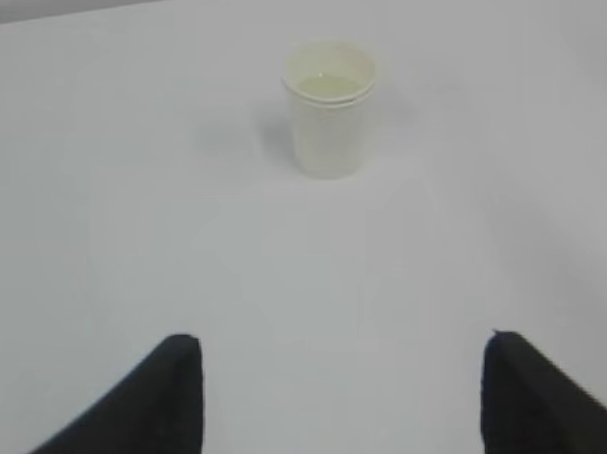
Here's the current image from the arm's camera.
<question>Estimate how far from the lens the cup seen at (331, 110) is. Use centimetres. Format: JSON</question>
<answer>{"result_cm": 45.6}</answer>
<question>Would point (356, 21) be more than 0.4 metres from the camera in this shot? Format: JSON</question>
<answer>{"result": true}</answer>
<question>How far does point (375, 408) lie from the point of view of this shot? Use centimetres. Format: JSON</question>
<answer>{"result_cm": 39.9}</answer>
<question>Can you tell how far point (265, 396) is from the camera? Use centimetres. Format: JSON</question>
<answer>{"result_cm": 40.6}</answer>
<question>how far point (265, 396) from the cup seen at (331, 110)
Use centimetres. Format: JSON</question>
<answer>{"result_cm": 18.9}</answer>
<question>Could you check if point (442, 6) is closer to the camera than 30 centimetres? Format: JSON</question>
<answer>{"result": false}</answer>
